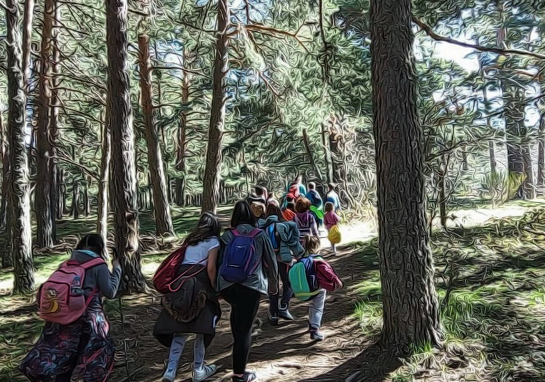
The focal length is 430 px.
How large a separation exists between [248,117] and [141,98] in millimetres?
3671

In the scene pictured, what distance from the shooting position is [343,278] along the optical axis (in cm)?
850

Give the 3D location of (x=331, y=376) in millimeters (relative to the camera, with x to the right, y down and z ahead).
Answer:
(651, 2025, 4677)

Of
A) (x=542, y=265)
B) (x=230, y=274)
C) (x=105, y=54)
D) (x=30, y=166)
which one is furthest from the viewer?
(x=30, y=166)

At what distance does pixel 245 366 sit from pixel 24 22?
10198mm

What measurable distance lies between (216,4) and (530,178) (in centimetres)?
838

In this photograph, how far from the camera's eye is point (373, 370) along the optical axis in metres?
4.64

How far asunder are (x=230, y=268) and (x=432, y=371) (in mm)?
2366

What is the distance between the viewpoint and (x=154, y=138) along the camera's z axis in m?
14.3

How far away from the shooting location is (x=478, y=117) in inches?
266

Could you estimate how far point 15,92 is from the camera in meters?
8.46

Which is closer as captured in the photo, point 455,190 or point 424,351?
point 424,351

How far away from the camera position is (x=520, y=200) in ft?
36.7

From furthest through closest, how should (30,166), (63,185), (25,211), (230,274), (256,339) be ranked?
(63,185) → (30,166) → (25,211) → (256,339) → (230,274)

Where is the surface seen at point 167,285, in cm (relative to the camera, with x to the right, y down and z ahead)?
(-101, 91, 411)

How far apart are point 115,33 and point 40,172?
7.27 metres

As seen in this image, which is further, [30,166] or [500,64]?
[30,166]

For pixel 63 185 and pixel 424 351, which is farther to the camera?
pixel 63 185

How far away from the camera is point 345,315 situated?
261 inches

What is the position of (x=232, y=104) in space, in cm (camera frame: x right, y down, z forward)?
(-149, -323, 1587)

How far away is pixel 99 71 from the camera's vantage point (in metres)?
15.2

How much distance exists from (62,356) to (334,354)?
3068 mm

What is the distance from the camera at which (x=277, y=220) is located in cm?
641
